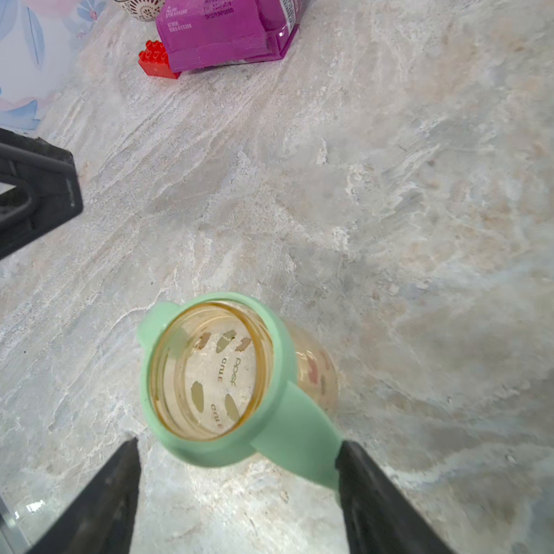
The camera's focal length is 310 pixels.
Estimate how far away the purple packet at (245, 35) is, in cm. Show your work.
Physical size ≈ 14.3 cm
Edge pixels: (159, 35), (293, 35)
Size in pixels = 293 - 159 = 134 px
Depth = focal length * physical size / size in pixels = 310 * 14.3 / 134 = 33.1 cm
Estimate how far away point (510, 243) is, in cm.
18.7
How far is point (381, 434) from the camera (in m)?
0.184
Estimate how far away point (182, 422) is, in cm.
12.0
